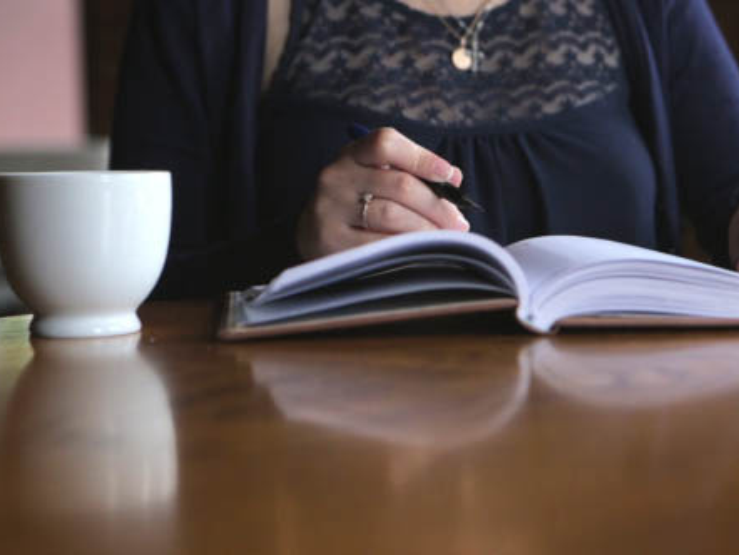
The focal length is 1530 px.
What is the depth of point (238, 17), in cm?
112.8
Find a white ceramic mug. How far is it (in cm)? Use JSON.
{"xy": [82, 246], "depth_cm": 73.1}
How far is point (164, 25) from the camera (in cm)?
112.3
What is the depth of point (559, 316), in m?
0.715
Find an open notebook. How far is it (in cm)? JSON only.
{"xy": [514, 286], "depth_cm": 70.8}
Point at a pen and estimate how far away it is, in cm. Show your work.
Pixel: (430, 184)
Edge pixels: (348, 126), (484, 211)
Span in pixels = √((484 - 348)² + (211 - 126)²) = 160 px
True span ≈ 8.7 cm
Distance from the camera = focal length × true span / span in pixels = 1530 × 8.7 / 160 = 83.2 cm
